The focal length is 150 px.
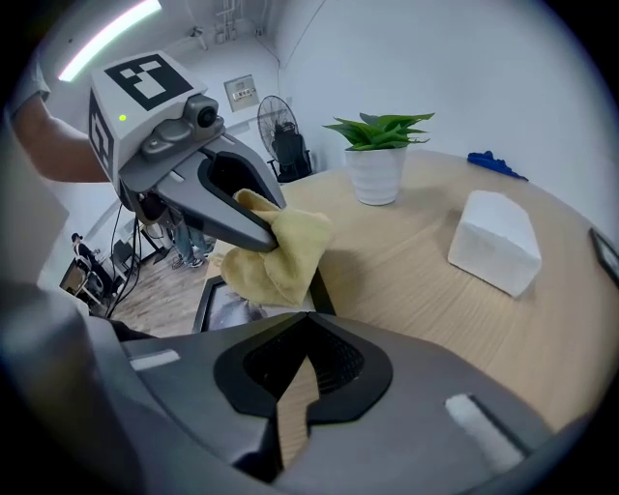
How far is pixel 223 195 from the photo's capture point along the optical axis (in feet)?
0.31

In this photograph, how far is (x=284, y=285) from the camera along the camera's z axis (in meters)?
0.11

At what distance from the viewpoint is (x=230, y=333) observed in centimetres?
6.2

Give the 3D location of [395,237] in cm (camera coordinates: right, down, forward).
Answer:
(11.0, -0.7, 17.5)

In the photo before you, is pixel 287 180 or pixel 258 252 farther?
pixel 287 180

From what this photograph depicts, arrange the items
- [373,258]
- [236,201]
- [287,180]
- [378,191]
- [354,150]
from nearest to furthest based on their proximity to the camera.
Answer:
[236,201], [373,258], [354,150], [378,191], [287,180]

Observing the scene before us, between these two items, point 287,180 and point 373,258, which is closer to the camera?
point 373,258

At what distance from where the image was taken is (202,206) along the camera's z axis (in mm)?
84

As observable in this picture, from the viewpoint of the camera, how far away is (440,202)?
0.687ft

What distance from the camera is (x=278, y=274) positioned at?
10.7 cm

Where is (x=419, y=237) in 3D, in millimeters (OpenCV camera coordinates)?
(140, -7, 163)

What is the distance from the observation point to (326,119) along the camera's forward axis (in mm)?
1283

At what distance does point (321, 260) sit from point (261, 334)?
0.12m

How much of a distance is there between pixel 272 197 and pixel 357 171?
0.540 feet

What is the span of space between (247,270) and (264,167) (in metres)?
0.10

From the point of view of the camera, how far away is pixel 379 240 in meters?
0.18

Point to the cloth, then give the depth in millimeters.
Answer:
(281, 252), 111 millimeters

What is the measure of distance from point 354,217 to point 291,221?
0.506ft
